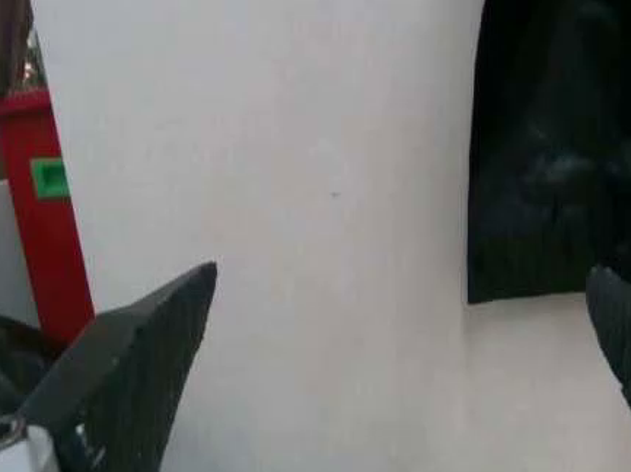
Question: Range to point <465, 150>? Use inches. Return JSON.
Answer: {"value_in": 18.2}

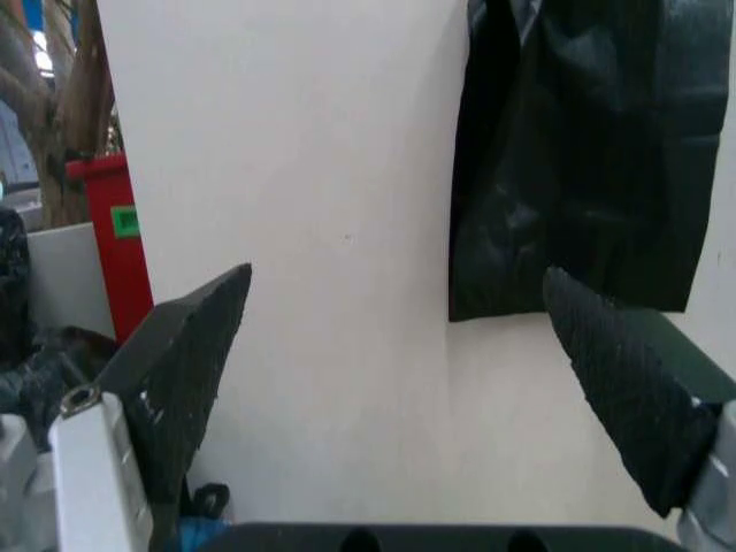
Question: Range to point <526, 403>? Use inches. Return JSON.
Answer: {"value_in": 21.3}

